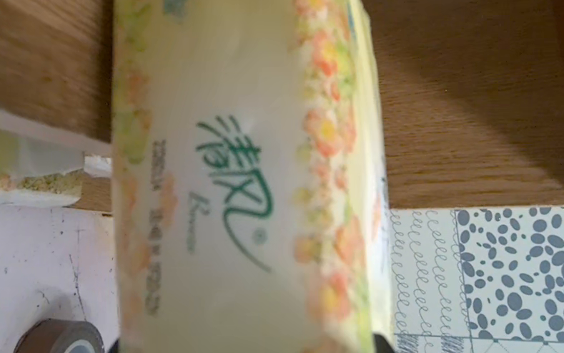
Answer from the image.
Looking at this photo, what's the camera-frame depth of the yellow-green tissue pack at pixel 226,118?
Approx. 7.7 cm.
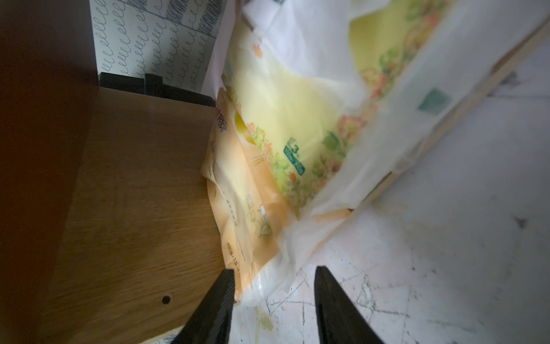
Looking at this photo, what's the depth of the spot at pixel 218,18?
Approx. 37.6 cm.
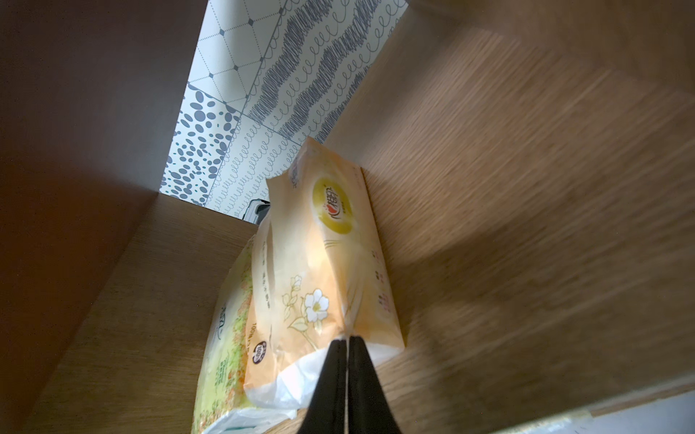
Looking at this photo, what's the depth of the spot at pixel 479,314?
Approx. 8.9 cm.
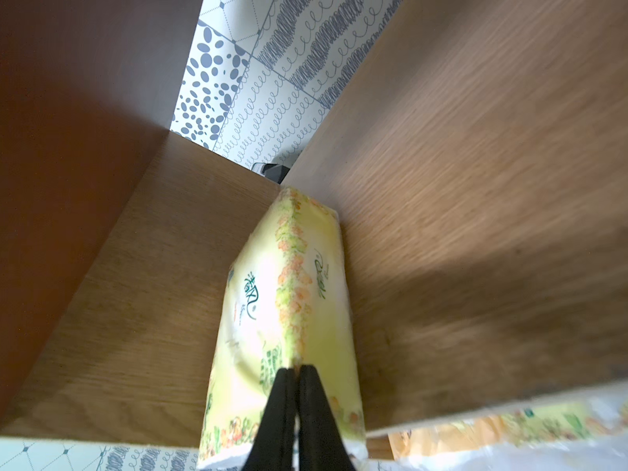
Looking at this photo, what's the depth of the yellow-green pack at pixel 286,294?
Approx. 11.1 cm.
